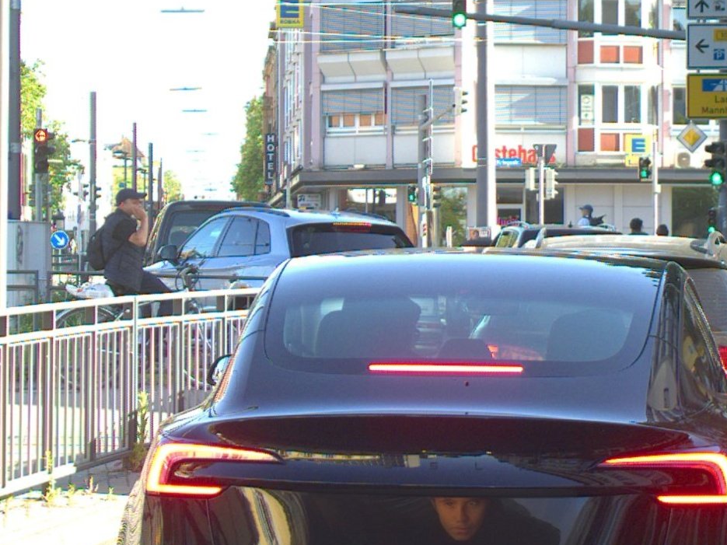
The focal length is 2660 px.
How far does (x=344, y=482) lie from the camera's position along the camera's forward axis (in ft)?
21.2

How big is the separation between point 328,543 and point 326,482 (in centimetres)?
22

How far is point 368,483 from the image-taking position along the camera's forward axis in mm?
6644

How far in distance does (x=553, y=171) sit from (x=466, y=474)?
230 feet

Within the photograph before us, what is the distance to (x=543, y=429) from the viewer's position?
21.7ft

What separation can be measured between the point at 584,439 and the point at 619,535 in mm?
251

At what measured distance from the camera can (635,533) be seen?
656cm

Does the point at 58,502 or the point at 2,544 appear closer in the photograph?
the point at 2,544

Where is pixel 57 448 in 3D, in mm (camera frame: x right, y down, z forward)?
(-1484, 850, 12929)

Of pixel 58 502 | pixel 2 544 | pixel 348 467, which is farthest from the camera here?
pixel 58 502

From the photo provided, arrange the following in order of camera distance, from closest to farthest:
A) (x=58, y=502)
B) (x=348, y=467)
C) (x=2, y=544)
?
1. (x=348, y=467)
2. (x=2, y=544)
3. (x=58, y=502)

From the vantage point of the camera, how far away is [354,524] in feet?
20.7

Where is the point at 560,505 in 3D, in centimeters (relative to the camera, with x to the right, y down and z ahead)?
(49, 57, 656)

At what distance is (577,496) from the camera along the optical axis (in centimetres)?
666

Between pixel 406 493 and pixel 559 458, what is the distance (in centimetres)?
39

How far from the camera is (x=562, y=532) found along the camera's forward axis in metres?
6.38

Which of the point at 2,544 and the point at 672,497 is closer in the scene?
the point at 672,497

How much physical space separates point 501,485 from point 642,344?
20.2 inches

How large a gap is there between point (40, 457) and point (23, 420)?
0.32 meters

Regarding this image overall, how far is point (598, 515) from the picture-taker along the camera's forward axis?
21.1ft

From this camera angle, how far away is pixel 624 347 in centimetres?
718

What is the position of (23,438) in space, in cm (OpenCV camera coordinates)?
(-158, 77, 1239)

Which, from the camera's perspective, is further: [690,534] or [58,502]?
[58,502]
